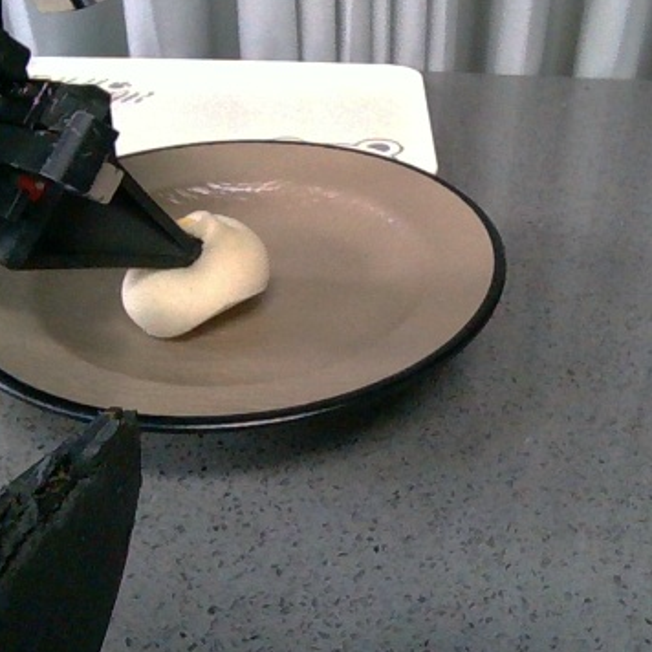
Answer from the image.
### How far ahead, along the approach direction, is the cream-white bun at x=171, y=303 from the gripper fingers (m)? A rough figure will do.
around 0.16 m

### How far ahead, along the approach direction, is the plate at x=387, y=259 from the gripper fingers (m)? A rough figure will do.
around 0.22 m

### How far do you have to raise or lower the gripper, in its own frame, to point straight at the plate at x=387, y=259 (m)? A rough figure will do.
0.10 m down

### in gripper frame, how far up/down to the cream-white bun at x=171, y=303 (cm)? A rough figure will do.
8 cm down

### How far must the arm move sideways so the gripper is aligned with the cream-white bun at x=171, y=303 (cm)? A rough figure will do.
8 cm to the left

